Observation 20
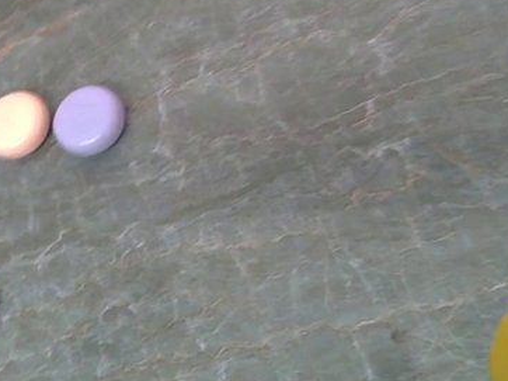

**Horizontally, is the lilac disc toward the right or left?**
Left.

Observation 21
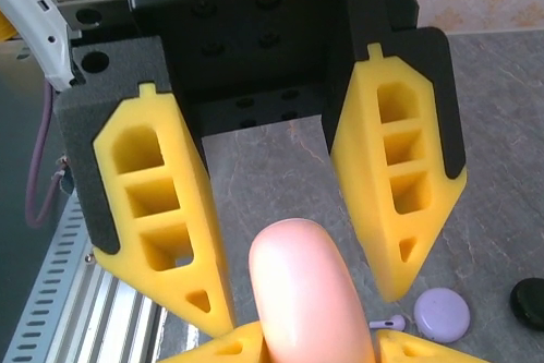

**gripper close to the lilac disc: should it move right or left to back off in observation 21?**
Left.

